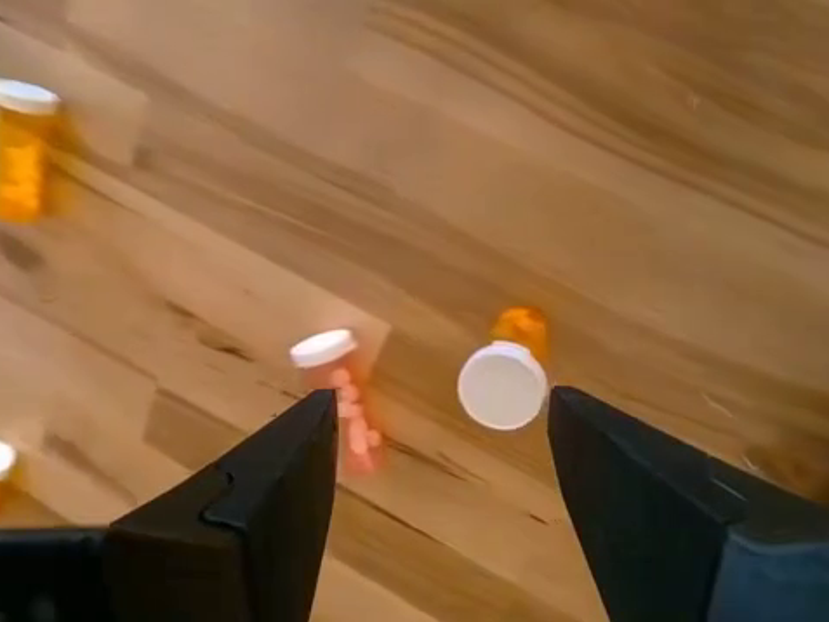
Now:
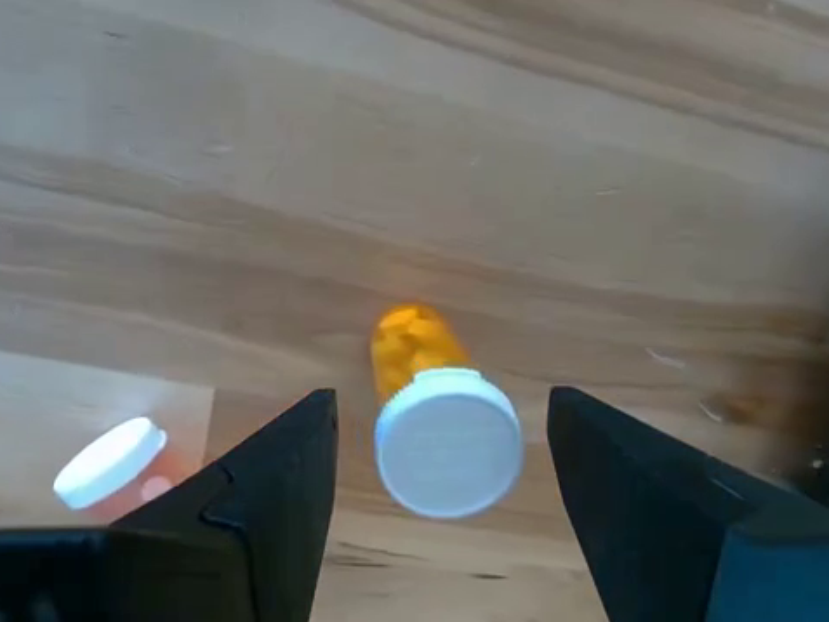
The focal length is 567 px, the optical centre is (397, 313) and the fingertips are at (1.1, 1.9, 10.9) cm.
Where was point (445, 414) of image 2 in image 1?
[502, 366]
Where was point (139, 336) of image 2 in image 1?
[358, 280]
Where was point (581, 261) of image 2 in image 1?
[663, 314]
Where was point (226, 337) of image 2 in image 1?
[408, 297]
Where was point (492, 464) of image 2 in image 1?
[520, 402]
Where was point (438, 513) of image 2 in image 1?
[492, 425]
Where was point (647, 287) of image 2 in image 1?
[713, 347]
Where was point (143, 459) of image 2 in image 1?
[340, 352]
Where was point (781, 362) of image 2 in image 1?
[826, 441]
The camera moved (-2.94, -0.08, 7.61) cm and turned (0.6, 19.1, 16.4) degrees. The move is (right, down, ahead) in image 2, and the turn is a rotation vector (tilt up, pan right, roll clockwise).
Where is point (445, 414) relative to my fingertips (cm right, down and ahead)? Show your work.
Same point in image 1: (502, 366)
Lens distortion: small
With the camera's turn undone = (502, 366) rotated by (-0.6, -19.1, -16.4) degrees = (325, 367)
Shift in x = 325 - 445 = -120 px
Pixels from centre = 325 - 397 = -72 px
Depth = (focal length × move right - pixels from centre × move ahead) / shift = (567 × (-2.94) - (-72) × 7.61) / (-120) = (-1666.98 - (-547.92)) / (-120) = -1119.06 / (-120) = 9.3 cm
Right of the camera = (x - centre x) × depth / focal length = (445 - 397) × 9.3 / 567 = 0.8 cm
Down from the camera = (y - centre y) × depth / focal length = (414 - 313) × 9.3 / 567 = 1.7 cm
From the fingertips = (right, down, depth) - fingertips = (0.8, 1.7, 9.3) - (1.1, 1.9, 10.9) = (-0.3, -0.2, -1.6) cm
Would closing now pinch that exact spot? yes
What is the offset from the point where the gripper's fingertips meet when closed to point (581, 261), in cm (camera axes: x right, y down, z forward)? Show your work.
Same point in image 1: (663, 314)
Lens distortion: small
With the camera's turn undone = (663, 314) rotated by (-0.6, -19.1, -16.4) degrees = (451, 277)
Shift in x = 451 - 581 = -130 px
Pixels from centre = 451 - 397 = 54 px
Depth = (focal length × move right - pixels from centre × move ahead) / shift = (567 × (-2.94) - 54 × 7.61) / (-130) = (-1666.98 - 410.94) / (-130) = -2077.92 / (-130) = 16.0 cm
Right of the camera = (x - centre x) × depth / focal length = (581 - 397) × 16.0 / 567 = 5.2 cm
Down from the camera = (y - centre y) × depth / focal length = (261 - 313) × 16.0 / 567 = -1.5 cm
From the fingertips = (right, down, depth) - fingertips = (5.2, -1.5, 16.0) - (1.1, 1.9, 10.9) = (4.1, -3.4, 5.1) cm
Would closing now pinch that exact spot? no
